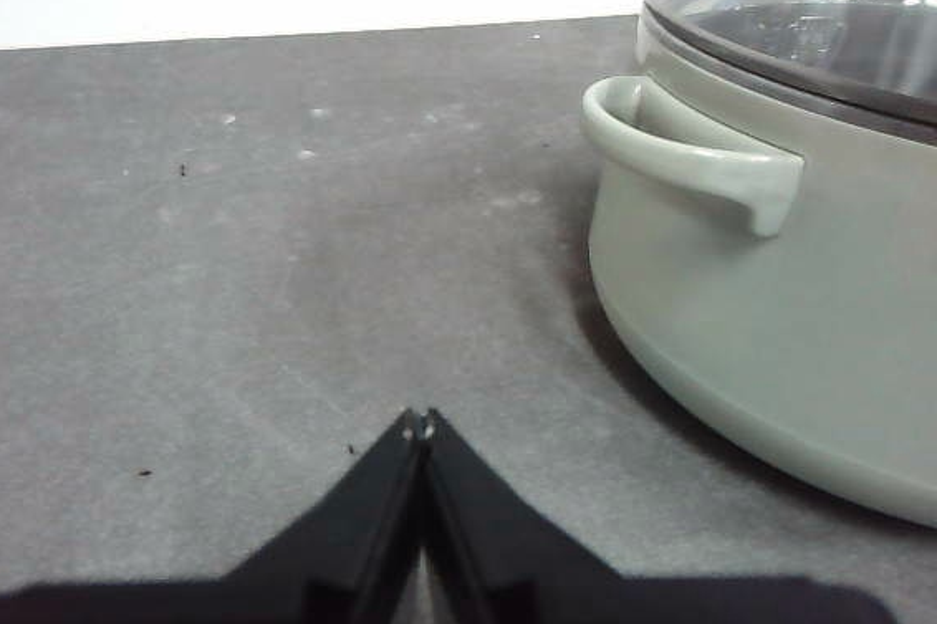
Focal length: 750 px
What lateral offset separates the pot at (762, 244) from the gripper's fingertips? Reply in plain English. Best guess: 98 millimetres right.
Tell me whether the pot at (762, 244) is above or below the gripper axis in the wrist view, and how far. Reply in plain English. 7 millimetres up in the wrist view.
How much does the wrist need to advance for the fingertips to be even with the pot at (762, 244)? Reply in plain English. 90 millimetres ahead.
